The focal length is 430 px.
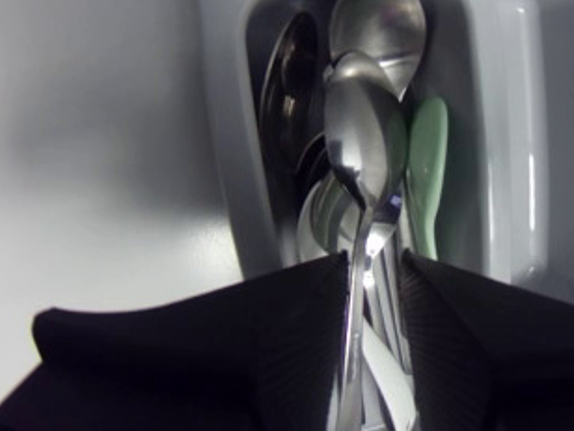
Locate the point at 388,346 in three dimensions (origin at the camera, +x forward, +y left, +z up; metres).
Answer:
(0.137, -0.033, -0.045)

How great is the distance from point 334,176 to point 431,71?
4.1 cm

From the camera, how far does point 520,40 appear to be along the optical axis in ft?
0.401

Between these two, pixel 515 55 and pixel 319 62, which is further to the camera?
pixel 515 55

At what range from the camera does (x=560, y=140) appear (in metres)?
0.125

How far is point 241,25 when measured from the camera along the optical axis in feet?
0.300

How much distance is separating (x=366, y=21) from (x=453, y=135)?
0.134ft

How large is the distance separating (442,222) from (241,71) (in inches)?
3.01

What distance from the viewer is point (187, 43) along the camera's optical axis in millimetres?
120

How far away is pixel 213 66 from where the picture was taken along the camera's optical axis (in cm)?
9.5

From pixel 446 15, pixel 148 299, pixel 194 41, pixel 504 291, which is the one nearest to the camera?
pixel 504 291

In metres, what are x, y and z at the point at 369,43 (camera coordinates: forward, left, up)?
(0.099, -0.020, 0.043)

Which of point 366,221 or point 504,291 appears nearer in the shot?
point 504,291

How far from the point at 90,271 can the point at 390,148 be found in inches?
4.24

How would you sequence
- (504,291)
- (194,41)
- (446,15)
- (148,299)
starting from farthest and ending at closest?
(148,299) > (194,41) > (446,15) > (504,291)

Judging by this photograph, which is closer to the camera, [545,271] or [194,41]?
[194,41]

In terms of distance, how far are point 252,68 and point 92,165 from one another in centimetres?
6.5

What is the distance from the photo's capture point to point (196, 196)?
135 millimetres

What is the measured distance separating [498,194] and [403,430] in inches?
4.26

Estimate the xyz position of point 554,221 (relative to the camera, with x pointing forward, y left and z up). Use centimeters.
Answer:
(13.8, -10.0, -0.5)

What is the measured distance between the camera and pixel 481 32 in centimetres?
9.2

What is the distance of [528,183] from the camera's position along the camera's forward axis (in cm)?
14.0

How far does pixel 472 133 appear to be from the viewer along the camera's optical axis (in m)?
0.104
